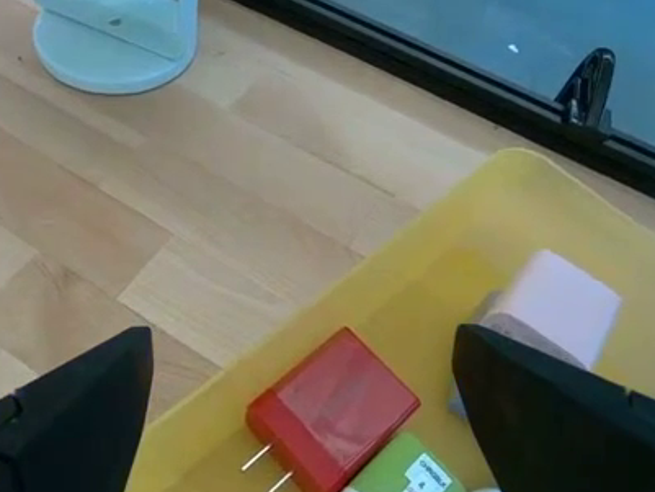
Prompt: Nearer to camera: the spot at pixel [611, 296], or the spot at pixel [20, 159]?
Response: spot at pixel [611, 296]

Prompt: Camera distance of the spot at pixel [306, 363]? (in inches) Leave out the unit.
Response: 8.4

Prompt: From this vantage point, how far off is the spot at pixel [446, 453]? (in inches) Leave out the unit.
Response: 9.3

Prompt: Estimate the camera's range to the spot at pixel [227, 424]. (in inches) Leave out the unit.
Response: 8.6

Prompt: camera to the spot at pixel [546, 218] distance pls
(in inches) Leave out the unit.
Response: 12.9

Prompt: What's the depth of the spot at pixel [592, 440] in this frame? (in inches) Leave out the unit.
Response: 2.8

Prompt: Distance from the spot at pixel [227, 424] to the spot at pixel [611, 296]? (in inches) Leave out the unit.
Response: 6.6

